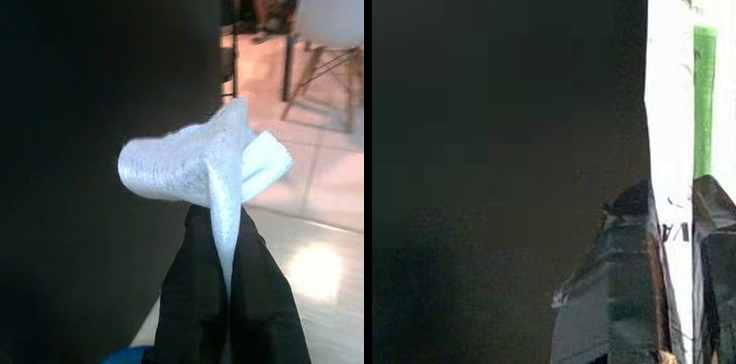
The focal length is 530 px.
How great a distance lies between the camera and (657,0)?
8.4 cm

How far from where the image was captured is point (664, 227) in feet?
0.272

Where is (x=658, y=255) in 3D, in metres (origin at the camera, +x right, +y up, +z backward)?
(0.015, -0.011, -0.077)

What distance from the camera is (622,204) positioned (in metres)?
0.083

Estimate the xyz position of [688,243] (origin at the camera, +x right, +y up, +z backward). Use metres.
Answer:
(0.020, -0.009, -0.081)

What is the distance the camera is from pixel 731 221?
0.260 ft

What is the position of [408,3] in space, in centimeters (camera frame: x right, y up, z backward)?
(-14.6, 18.0, -54.2)

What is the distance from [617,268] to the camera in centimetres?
7.2

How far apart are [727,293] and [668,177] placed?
2.1 cm

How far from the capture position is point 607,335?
2.59 inches

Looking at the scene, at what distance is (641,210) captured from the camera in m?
0.081

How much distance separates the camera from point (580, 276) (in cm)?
7.7

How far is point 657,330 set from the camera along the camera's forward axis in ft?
0.216
